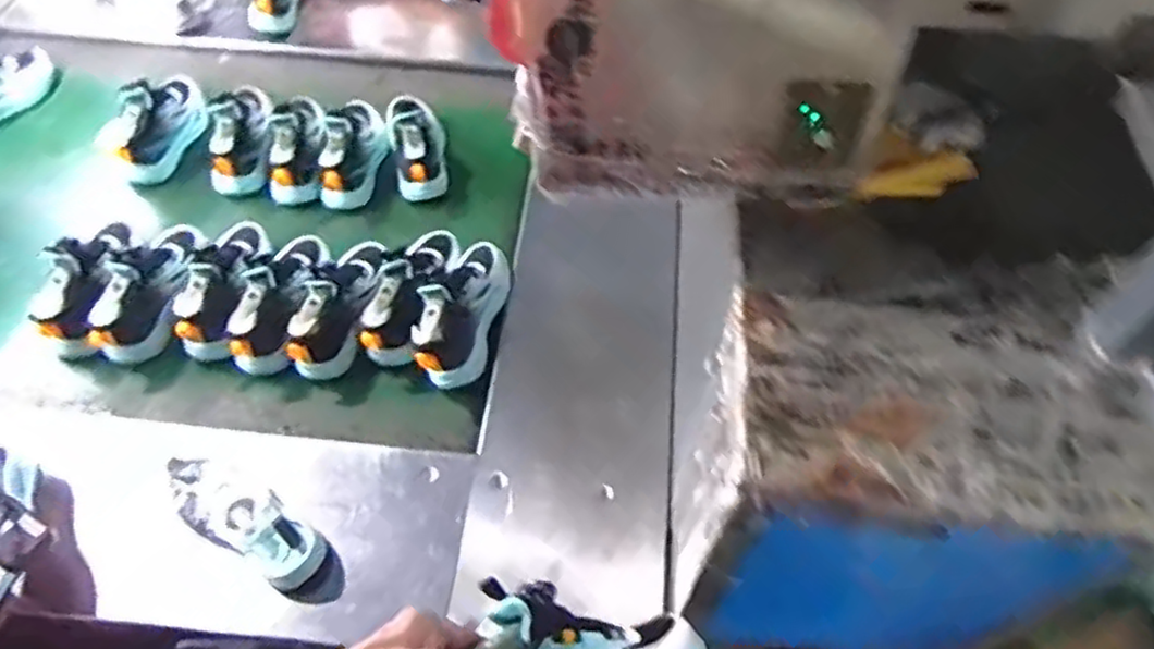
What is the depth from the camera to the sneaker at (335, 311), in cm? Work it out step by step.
Opposite edges: (359, 243), (319, 380)
True span across the view ~ 19.7 cm
Span in pixels = sqrt((359 - 319)**2 + (380 - 243)**2) = 143 px
Focal length ~ 770 px
Depth = focal length * true span / span in pixels = 770 * 19.7 / 143 = 106.1 cm
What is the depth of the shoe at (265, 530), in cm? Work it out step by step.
Opposite edges: (167, 461), (340, 589)
True span across the view ~ 24.5 cm
Span in pixels = sqrt((340 - 167)**2 + (589 - 461)**2) = 215 px
Depth = focal length * true span / span in pixels = 770 * 24.5 / 215 = 87.7 cm
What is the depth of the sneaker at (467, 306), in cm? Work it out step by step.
Opposite edges: (484, 241), (439, 388)
True span across the view ~ 21.0 cm
Span in pixels = sqrt((484 - 439)**2 + (388 - 241)**2) = 154 px
Depth = focal length * true span / span in pixels = 770 * 21.0 / 154 = 105.0 cm
